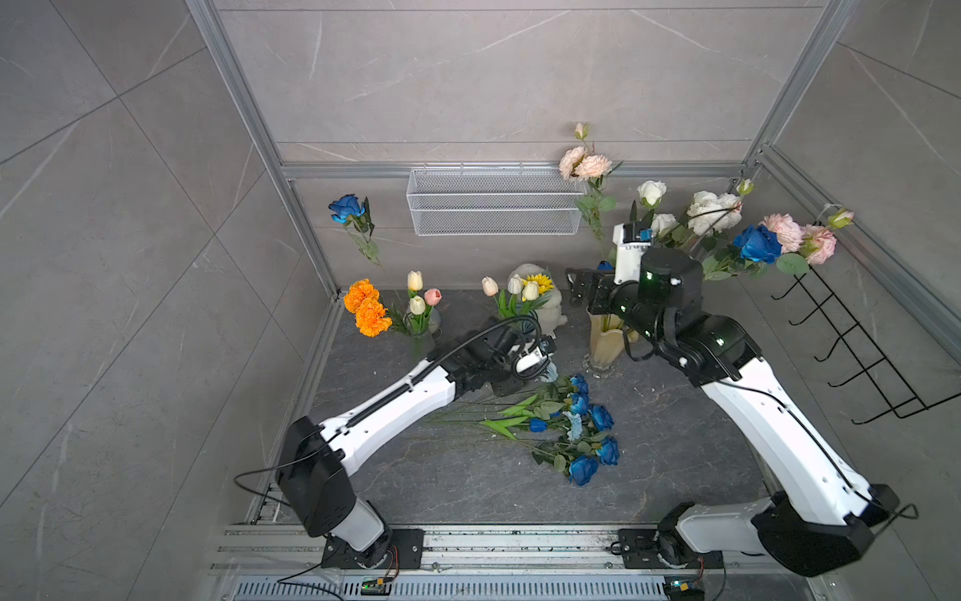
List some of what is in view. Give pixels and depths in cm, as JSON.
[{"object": "blue rose low", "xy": [608, 452], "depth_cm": 83.6}, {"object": "black wire hook rack", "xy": [903, 402], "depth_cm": 59.0}, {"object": "pink carnation pair", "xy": [817, 244], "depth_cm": 66.4}, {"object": "peach carnation top", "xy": [574, 163], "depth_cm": 82.2}, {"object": "blue rose right vase outer", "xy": [756, 243], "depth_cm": 61.0}]
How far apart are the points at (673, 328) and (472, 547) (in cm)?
61.9
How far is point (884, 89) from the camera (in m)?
0.64
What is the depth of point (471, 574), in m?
0.73
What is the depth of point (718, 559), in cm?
74.0
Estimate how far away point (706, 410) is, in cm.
95.4
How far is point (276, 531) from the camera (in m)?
0.79
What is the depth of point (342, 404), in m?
0.97
